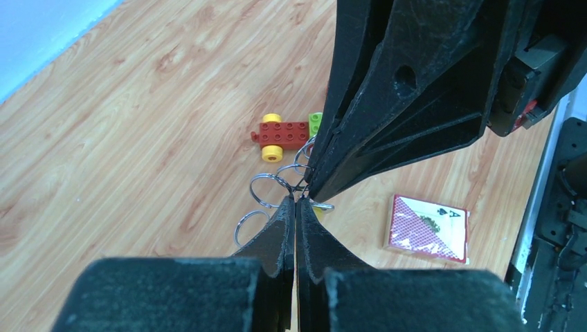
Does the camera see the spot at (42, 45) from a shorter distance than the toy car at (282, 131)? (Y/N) N
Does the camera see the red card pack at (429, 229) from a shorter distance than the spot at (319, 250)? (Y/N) N
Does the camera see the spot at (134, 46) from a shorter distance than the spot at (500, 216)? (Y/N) N
